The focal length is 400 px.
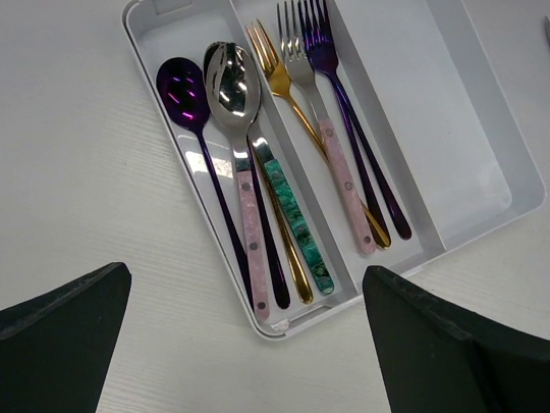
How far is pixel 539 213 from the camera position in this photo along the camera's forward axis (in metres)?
0.369

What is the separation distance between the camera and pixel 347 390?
1.048 ft

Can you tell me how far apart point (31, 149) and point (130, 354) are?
0.177 metres

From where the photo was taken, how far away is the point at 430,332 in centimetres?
9.2

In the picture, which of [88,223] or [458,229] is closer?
[88,223]

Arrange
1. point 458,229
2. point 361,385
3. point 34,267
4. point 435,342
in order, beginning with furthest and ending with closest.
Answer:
point 458,229
point 361,385
point 34,267
point 435,342

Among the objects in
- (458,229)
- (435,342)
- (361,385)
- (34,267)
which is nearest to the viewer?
(435,342)

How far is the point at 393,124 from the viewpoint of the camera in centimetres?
35.3

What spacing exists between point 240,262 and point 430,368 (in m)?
0.228

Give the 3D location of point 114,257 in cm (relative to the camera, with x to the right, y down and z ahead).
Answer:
(-12.5, 4.0, 30.3)

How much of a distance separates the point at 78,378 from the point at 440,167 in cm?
33.0

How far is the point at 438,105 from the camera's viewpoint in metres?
0.363

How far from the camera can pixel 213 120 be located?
0.323 m

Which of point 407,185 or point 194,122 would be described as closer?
point 194,122

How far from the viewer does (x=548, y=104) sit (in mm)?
385

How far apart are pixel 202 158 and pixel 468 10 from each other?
0.285 metres

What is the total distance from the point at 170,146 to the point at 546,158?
0.341m

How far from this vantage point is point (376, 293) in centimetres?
13.5

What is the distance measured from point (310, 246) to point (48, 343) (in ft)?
0.781

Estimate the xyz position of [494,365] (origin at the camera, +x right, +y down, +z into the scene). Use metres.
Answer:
(0.037, 0.027, 0.067)

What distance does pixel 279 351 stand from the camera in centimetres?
31.4

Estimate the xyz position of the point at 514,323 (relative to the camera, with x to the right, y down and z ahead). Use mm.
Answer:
(212, 104, 351)
